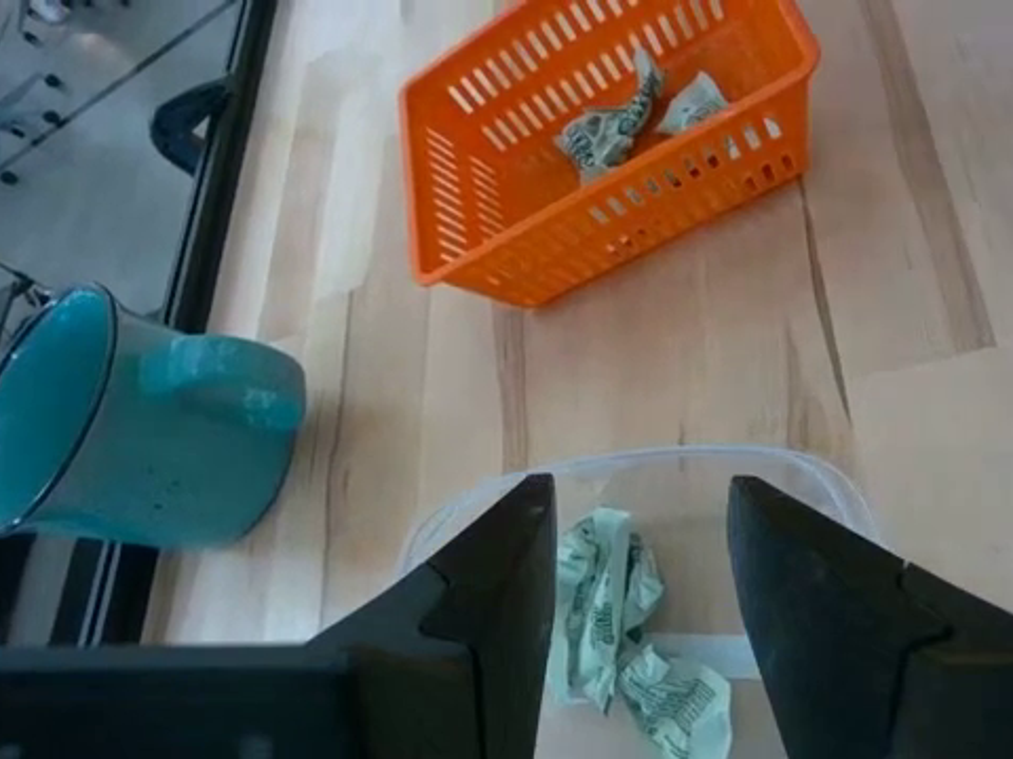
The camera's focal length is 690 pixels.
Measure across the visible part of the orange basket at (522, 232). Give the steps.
Actual span ≈ 15.7 cm
Opposite edges: (404, 152), (807, 152)
Span in pixels = 807 − 404 = 403 px
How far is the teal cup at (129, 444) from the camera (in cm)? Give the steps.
Actual span ≈ 9.2 cm
Opposite edges: (97, 536), (170, 329)
Span in pixels = √((170 − 97)² + (536 − 329)²) = 219 px
Distance = focal length × actual span / span in pixels = 690 × 9.2 / 219 = 29.0 cm
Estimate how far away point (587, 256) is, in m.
0.258
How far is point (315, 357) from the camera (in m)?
0.356
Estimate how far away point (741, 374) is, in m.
0.234
